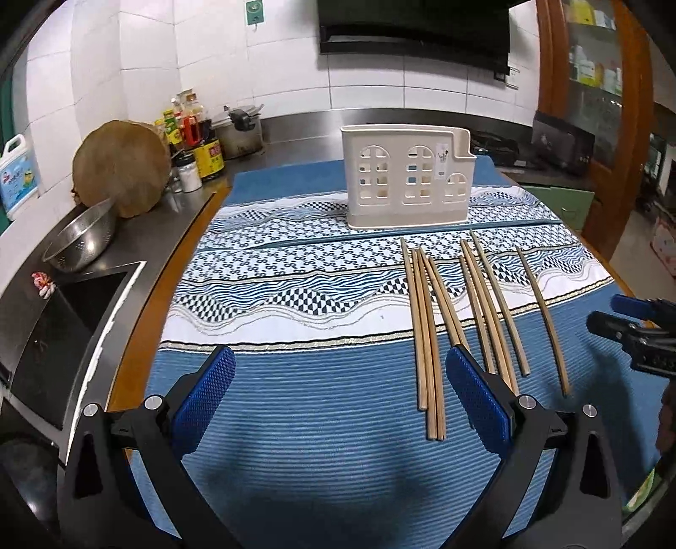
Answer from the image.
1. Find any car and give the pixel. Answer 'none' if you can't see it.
none
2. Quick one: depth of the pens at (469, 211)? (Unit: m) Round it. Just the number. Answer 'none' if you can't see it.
none
3. Does this frame include the counter? True or false?
true
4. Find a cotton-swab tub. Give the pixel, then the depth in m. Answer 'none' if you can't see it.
none
